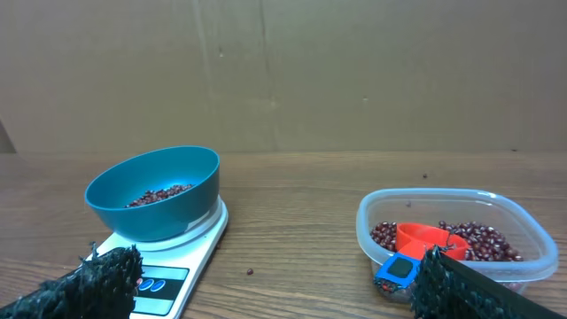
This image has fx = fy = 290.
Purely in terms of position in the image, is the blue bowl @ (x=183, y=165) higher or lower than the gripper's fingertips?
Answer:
higher
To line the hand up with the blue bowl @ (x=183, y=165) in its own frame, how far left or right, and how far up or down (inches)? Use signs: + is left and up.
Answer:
6.1, -5.0
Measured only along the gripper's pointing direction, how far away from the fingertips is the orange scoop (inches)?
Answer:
5.5
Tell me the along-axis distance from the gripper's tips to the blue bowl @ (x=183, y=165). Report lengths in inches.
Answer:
13.2
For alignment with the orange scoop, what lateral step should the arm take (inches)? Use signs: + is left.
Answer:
-4.9
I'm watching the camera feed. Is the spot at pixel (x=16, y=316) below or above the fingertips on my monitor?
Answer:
below
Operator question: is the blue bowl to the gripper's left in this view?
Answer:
yes
